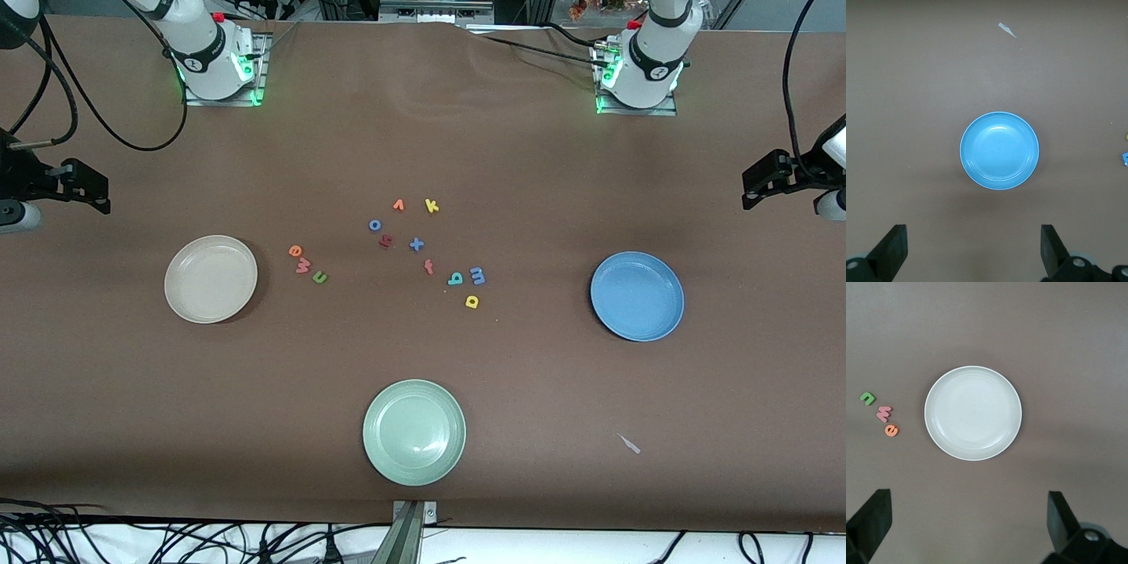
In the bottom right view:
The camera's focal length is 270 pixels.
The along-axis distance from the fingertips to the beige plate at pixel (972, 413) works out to 40.2 cm.
